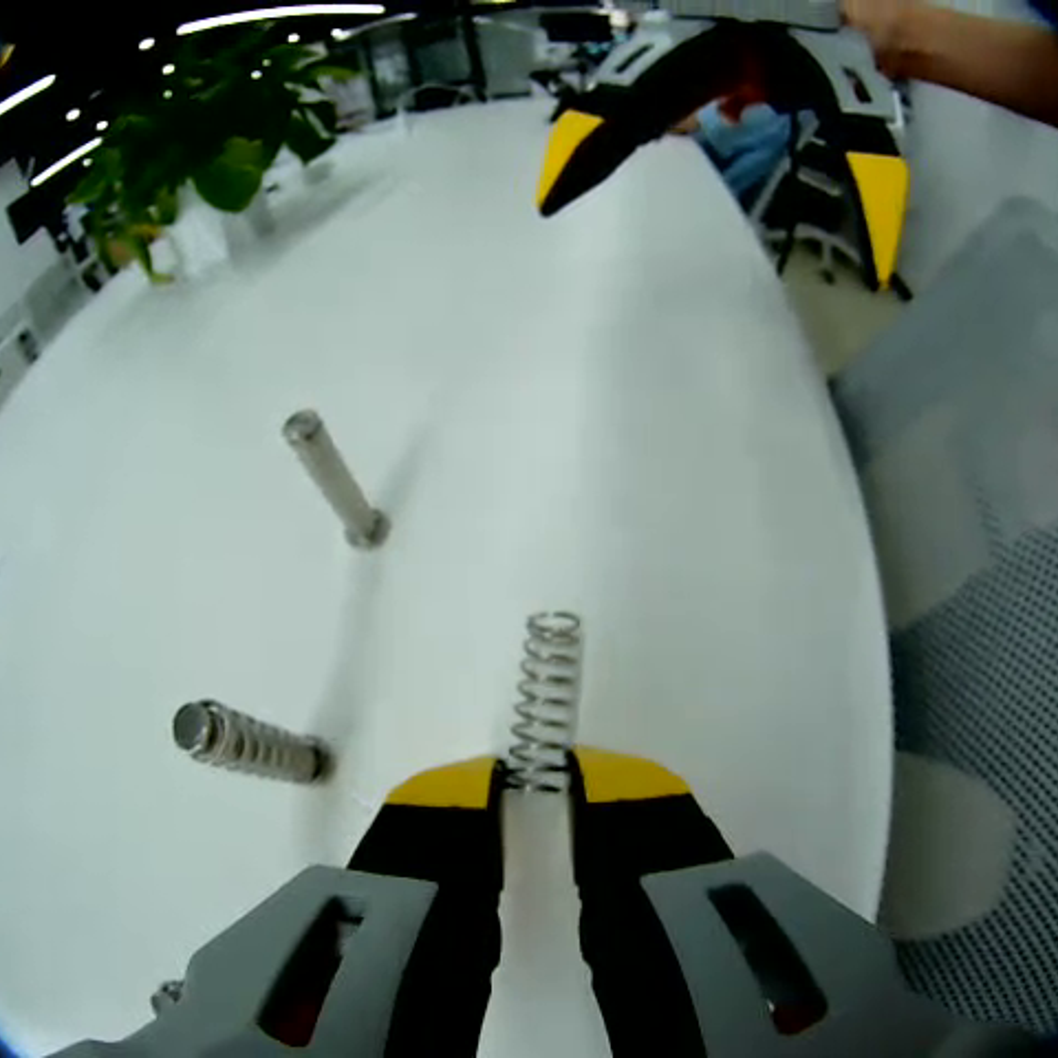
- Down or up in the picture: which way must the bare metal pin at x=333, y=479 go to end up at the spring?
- down
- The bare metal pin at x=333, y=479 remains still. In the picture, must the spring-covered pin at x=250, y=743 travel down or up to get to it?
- up
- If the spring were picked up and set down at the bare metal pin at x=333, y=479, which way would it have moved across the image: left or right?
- left
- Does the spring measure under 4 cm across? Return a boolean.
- true
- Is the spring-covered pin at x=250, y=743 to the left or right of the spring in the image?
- left
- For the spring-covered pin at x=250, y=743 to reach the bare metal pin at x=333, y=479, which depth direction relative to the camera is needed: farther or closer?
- farther
